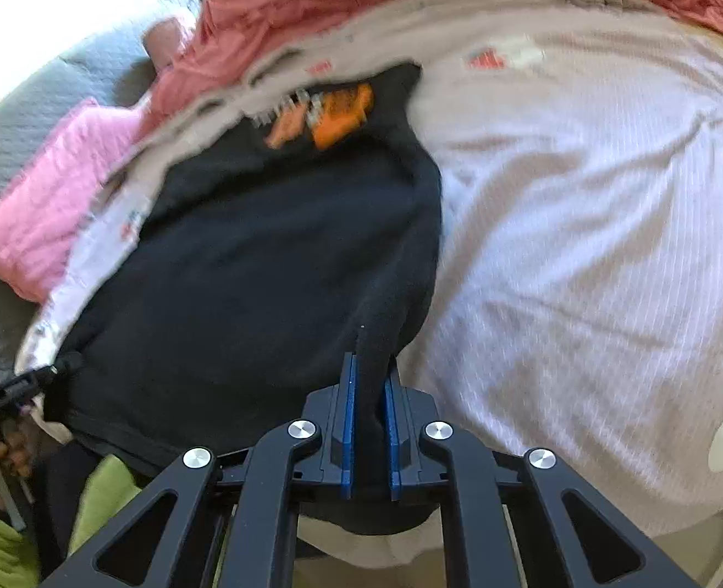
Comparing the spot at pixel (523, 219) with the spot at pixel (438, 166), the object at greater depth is the spot at pixel (438, 166).
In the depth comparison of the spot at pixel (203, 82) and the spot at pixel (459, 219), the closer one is the spot at pixel (459, 219).
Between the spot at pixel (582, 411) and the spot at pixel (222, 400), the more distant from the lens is the spot at pixel (222, 400).
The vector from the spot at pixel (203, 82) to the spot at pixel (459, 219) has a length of 75.6 cm.
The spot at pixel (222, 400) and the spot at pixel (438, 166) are 20.8 cm apart.
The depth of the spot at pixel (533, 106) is 21.6 cm.
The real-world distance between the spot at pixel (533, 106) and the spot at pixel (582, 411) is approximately 23.2 cm.
